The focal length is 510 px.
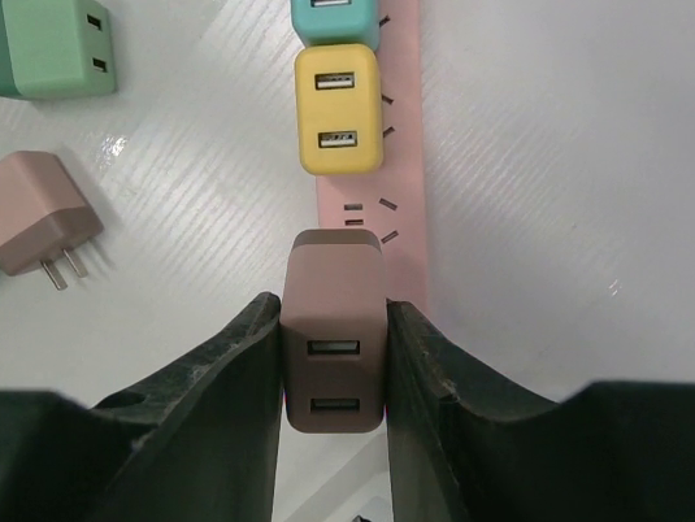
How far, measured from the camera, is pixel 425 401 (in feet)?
0.274

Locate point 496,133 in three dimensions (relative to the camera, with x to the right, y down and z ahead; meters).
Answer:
(0.067, -0.057, 0.225)

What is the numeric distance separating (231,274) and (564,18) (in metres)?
0.189

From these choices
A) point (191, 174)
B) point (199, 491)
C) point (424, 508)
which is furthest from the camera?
point (191, 174)

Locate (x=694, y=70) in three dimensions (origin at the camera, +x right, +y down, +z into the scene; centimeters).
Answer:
(14.9, -8.2, 21.4)

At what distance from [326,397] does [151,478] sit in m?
0.077

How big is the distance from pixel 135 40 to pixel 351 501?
0.233 meters

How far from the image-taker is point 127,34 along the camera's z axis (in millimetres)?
227

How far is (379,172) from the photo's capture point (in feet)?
0.673

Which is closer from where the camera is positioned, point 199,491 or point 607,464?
point 607,464

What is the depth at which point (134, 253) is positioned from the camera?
249 mm

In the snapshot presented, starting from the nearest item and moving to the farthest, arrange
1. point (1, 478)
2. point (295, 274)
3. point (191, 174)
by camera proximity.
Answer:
1. point (1, 478)
2. point (295, 274)
3. point (191, 174)

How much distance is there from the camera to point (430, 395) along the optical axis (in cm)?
8.0

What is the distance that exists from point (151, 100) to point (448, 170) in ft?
0.464

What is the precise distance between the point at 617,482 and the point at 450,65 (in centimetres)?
21.4

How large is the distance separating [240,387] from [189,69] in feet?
0.613

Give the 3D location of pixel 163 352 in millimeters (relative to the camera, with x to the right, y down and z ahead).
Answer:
(-94, 46, 259)

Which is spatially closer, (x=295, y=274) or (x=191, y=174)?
(x=295, y=274)

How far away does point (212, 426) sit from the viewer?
6.8 centimetres

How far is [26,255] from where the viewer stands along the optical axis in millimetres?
226

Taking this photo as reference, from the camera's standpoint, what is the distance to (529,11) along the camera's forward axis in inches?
8.41

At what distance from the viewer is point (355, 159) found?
6.33 inches

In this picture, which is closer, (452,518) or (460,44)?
(452,518)
